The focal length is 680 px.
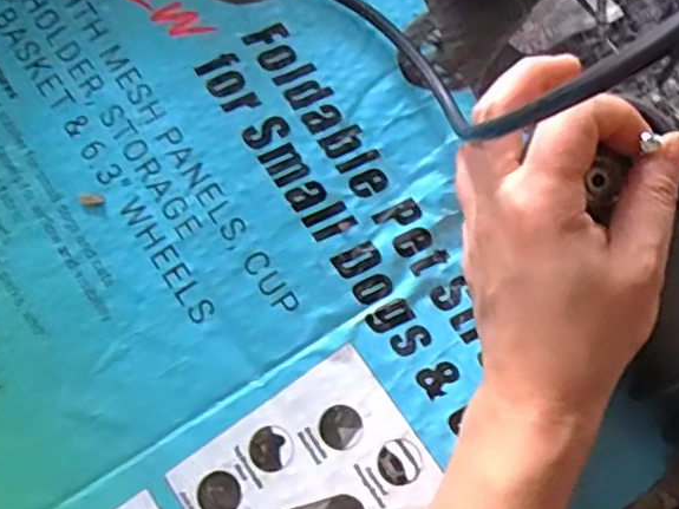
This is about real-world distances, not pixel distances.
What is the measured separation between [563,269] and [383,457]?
11.7 cm

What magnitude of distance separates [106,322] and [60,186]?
0.229ft

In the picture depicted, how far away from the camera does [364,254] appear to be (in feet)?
1.039

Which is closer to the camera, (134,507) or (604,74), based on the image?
(604,74)

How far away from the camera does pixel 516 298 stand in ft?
0.809

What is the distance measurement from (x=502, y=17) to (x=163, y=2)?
0.554 ft

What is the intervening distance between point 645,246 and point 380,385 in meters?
0.126

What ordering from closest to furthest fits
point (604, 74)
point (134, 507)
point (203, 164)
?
point (604, 74) → point (134, 507) → point (203, 164)

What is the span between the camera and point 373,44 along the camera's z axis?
334mm

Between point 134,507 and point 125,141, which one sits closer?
point 134,507

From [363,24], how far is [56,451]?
9.62 inches

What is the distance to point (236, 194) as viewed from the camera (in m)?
0.321

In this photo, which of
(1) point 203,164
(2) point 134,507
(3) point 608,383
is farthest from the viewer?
(1) point 203,164

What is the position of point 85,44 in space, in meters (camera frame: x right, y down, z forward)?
(-0.125, -0.104, 0.344)

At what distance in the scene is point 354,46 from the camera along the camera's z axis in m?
0.335

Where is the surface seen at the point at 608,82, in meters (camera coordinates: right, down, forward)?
(0.071, -0.045, 0.176)

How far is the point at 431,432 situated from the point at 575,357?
0.082 metres

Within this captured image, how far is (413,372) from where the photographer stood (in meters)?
0.302

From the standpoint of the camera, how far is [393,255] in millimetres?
316

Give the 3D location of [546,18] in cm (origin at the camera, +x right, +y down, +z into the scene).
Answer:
(10.3, -11.8, 33.8)

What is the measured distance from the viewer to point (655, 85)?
0.334 m

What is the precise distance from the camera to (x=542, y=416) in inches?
9.48

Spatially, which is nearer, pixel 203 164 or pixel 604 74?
pixel 604 74
